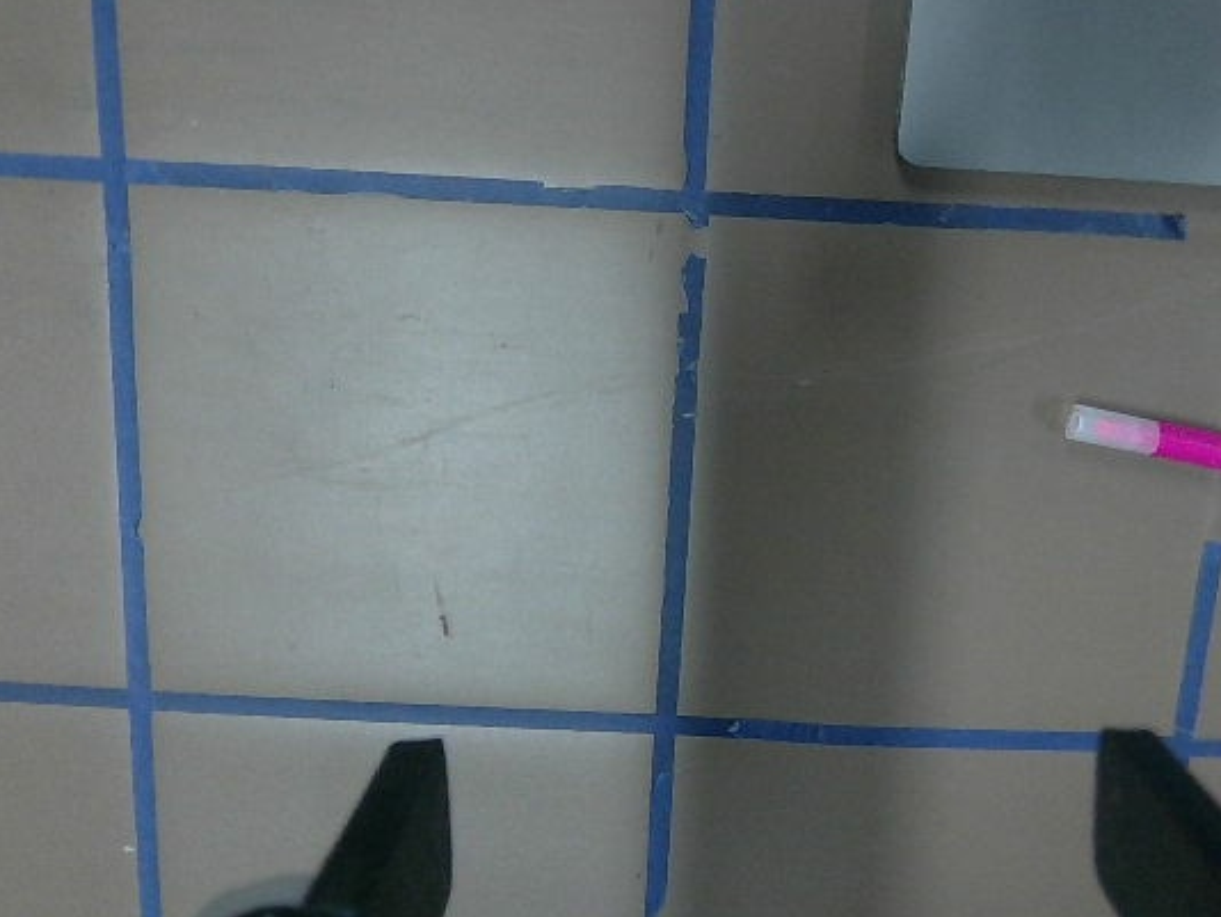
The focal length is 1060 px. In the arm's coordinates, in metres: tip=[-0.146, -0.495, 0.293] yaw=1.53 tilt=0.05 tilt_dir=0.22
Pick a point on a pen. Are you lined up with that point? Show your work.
Pen: at (1215, 449)
Where the gripper would land: (706, 394)
Error right in the image ≈ 0.217 m
Error up in the image ≈ -0.026 m
Image right, in the arm's axes = (cos(yaw), sin(yaw)) = (cos(1.53), sin(1.53)) = (0.041, 0.999)
Image up, in the arm's axes = (-sin(yaw), cos(yaw)) = (-0.999, 0.041)
Move = error right * image right + error up * image up = 0.217 * (0.041, 0.999) + (-0.026) * (-0.999, 0.041) = (0.035, 0.216) m
Goal = tip + move = (-0.146, -0.495) + (0.035, 0.216) = (-0.111, -0.279) m
Distance to move = sqrt(0.035^2 + 0.216^2) = 0.219 m
Lined up (within 0.02 m)? 0.219 >= 0.02, so no
